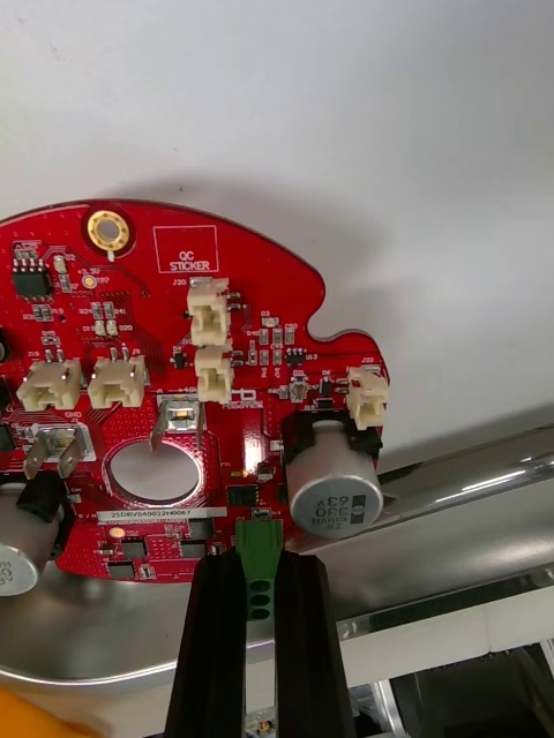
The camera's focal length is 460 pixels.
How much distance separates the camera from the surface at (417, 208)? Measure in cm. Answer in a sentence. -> It's about 9cm away.
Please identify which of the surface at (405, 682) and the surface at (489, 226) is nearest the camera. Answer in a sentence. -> I'd say the surface at (489, 226).
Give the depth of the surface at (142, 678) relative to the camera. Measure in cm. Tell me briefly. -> 13cm, roughly.
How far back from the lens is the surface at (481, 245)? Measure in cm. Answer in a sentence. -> I'd estimate 10cm.
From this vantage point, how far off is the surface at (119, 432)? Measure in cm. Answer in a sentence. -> It's roughly 10cm from the lens.
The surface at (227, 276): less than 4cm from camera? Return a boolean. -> false
